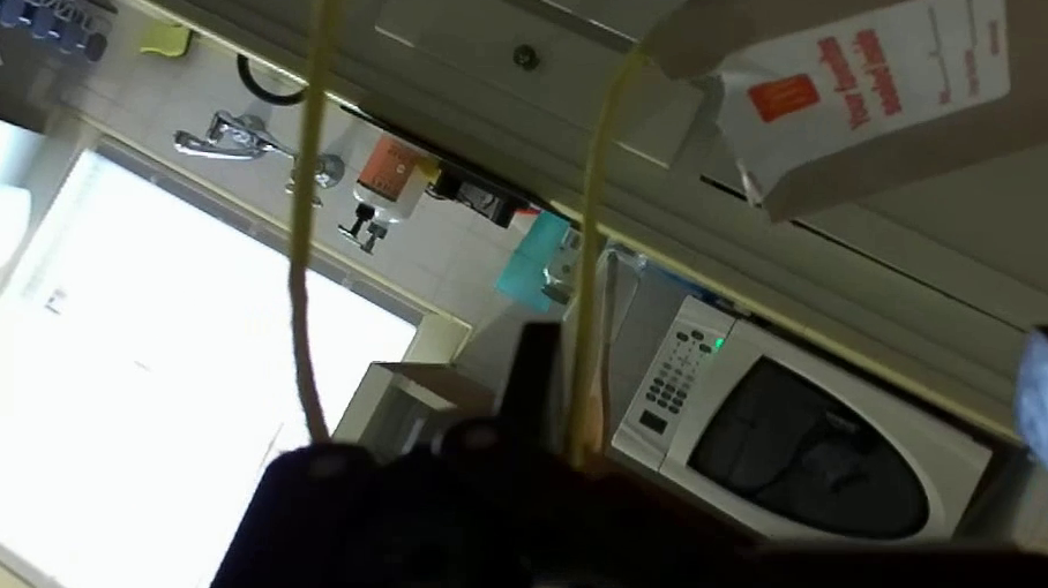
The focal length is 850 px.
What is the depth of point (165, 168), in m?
1.90
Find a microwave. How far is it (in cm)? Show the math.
Position in the image: (769, 430)
Edge pixels: (646, 372), (955, 527)
Size in pixels = √((955 - 646)² + (527 - 372)²) = 346 px
Physical size ≈ 45.6 cm
Depth = focal length × physical size / size in pixels = 850 × 45.6 / 346 = 112.0 cm
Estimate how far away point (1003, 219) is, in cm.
99.8
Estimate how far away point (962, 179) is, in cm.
101.3
